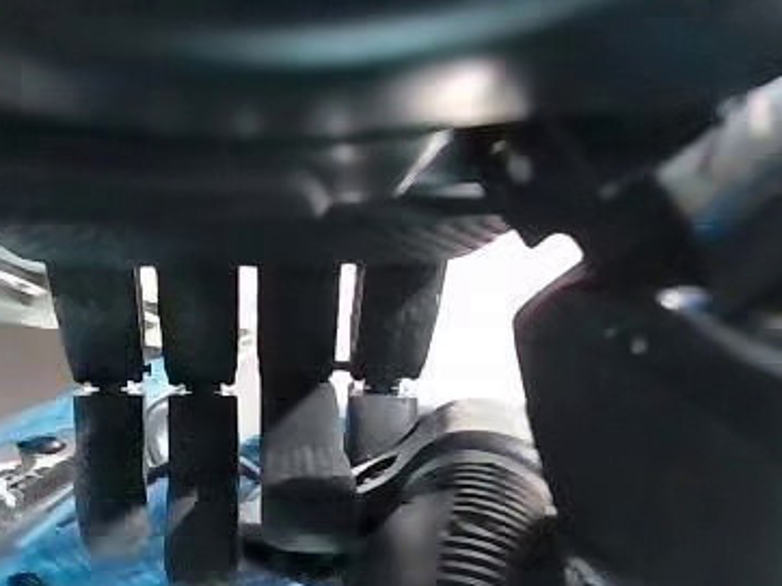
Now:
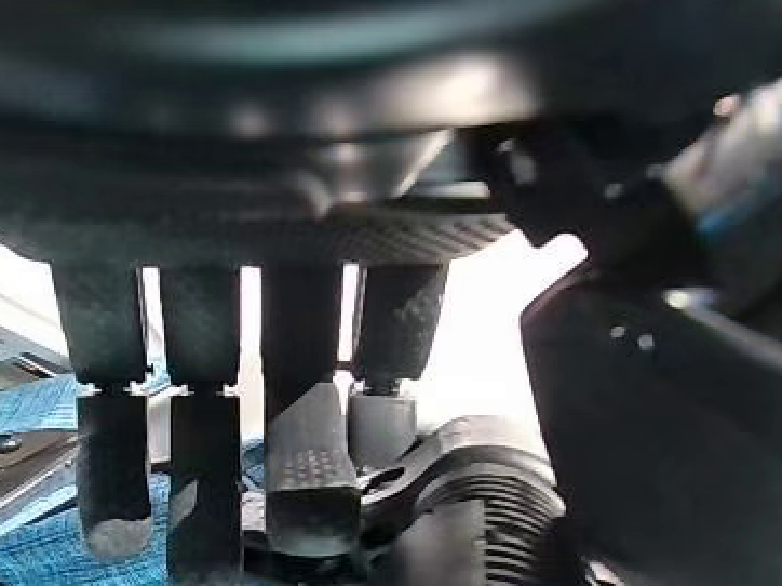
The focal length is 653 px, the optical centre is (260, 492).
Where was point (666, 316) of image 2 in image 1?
on the gripper
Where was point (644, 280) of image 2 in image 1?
on the gripper
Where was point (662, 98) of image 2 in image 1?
on the gripper
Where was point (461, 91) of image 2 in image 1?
on the gripper
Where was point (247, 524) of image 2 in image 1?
on the gripper
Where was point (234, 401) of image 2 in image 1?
on the gripper
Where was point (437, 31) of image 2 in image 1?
on the gripper
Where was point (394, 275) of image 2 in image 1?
on the gripper
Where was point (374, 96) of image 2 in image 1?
on the gripper
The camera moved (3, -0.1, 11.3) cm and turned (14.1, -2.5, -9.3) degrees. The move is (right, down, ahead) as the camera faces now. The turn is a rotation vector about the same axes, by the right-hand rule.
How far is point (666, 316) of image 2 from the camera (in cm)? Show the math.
Same point in image 1: it moves with the camera, so can't triangulate
Depth by eye: about 5.5 cm
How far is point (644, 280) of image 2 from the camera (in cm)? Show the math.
Same point in image 1: it moves with the camera, so can't triangulate
Depth by eye: about 5.6 cm
